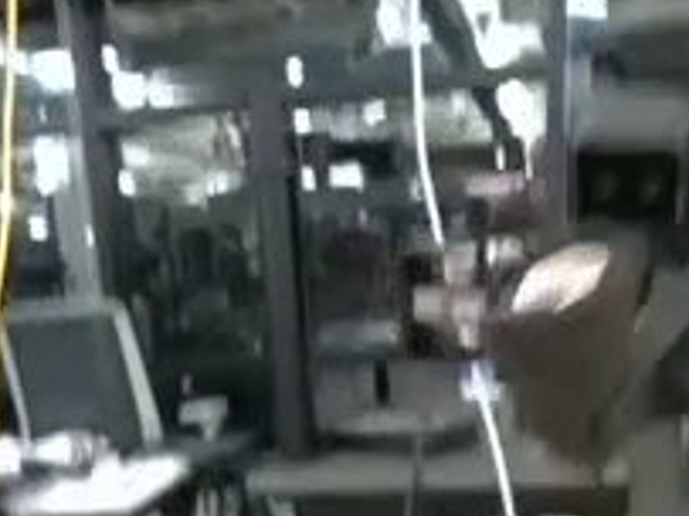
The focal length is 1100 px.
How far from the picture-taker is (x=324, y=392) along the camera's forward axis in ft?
4.070

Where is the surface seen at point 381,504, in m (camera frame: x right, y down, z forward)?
(0.039, 0.249, 1.087)

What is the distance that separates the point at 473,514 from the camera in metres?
1.073

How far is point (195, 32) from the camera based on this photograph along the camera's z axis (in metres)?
3.488

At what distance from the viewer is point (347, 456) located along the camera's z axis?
1196mm

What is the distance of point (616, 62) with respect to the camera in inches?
20.14

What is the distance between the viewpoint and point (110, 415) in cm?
278.2

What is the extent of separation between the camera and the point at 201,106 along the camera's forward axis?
349.3 centimetres

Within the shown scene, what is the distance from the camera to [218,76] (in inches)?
137.14

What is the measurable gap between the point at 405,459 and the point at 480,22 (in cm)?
240.3

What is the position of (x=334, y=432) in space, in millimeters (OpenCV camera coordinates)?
(-10, 201, 1240)

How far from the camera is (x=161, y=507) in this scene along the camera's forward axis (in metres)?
2.162

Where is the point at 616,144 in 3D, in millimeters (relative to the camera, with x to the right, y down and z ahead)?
(113, -46, 458)
